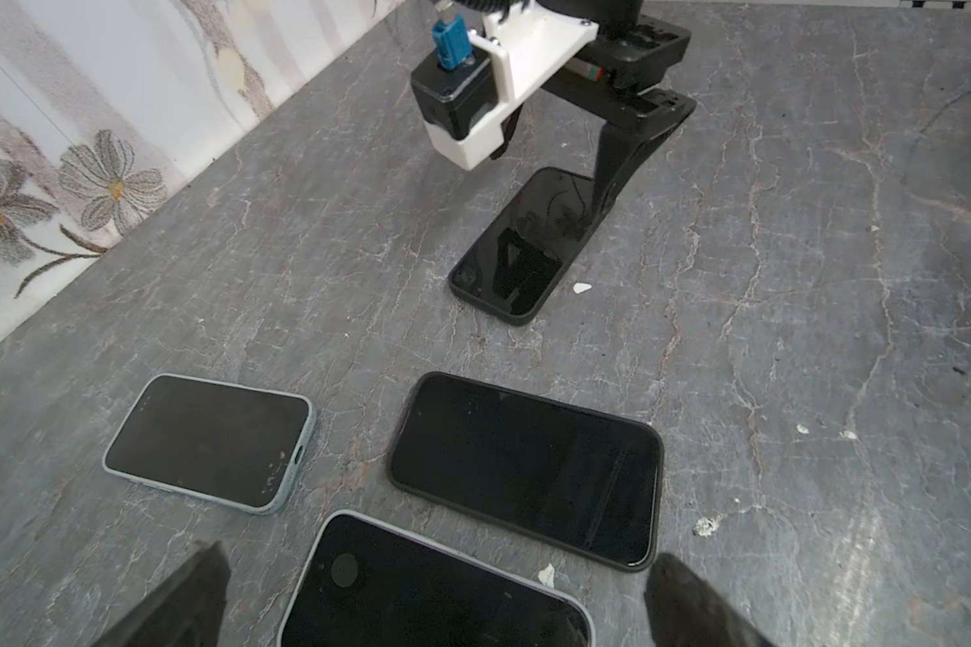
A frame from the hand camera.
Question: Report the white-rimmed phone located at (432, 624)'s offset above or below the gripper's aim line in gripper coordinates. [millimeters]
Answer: down 134

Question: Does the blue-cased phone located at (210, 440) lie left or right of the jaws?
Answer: left

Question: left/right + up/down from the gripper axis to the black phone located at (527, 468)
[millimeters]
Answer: right 54, then down 94

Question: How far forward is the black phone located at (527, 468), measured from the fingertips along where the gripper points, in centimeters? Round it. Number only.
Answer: 12

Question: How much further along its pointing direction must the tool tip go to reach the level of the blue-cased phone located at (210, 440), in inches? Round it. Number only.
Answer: 7

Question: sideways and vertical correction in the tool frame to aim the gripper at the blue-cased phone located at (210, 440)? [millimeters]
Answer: left 154, then down 117

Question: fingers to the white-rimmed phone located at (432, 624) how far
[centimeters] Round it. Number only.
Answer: 15

